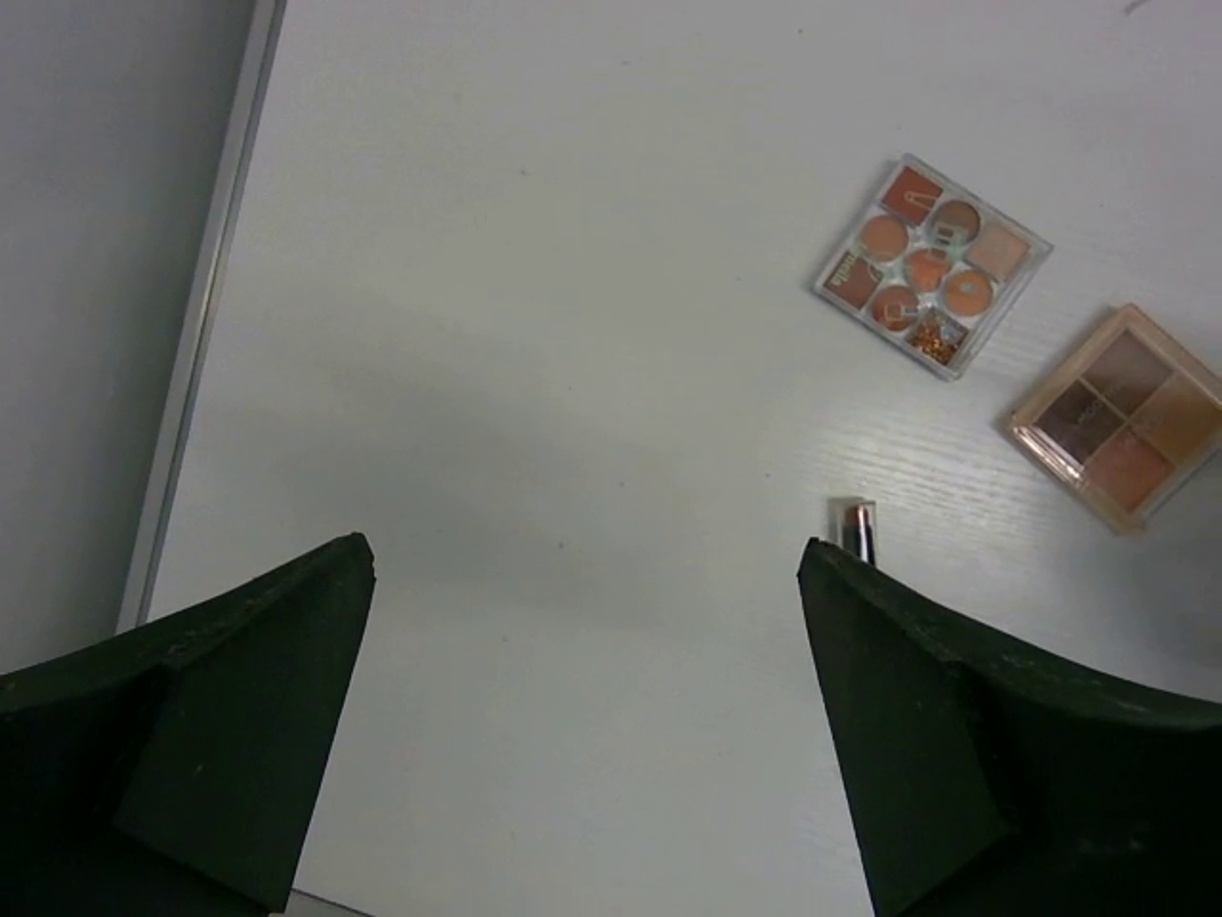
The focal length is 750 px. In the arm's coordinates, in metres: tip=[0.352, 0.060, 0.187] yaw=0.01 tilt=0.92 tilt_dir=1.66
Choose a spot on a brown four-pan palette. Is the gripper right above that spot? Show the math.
Brown four-pan palette: pixel (1121, 421)
Going straight down, the gripper lands at: (646, 520)
Gap right in the picture ≈ 0.191 m
Gap up in the picture ≈ 0.038 m
Picture right, in the arm's axes = (cos(yaw), sin(yaw)) = (cos(0.01), sin(0.01)) = (1.000, 0.010)
Picture up, in the arm's axes = (-sin(yaw), cos(yaw)) = (-0.010, 1.000)
Move = gap right × picture right + gap up × picture up = 0.191 × (1.000, 0.010) + 0.038 × (-0.010, 1.000) = (0.191, 0.040) m
Goal = tip + move = (0.352, 0.060) + (0.191, 0.040) = (0.543, 0.100) m
Length of the move = √(0.191² + 0.040²) = 0.195 m
Lined up (within 0.02 m)? 0.195 ≥ 0.02, so no
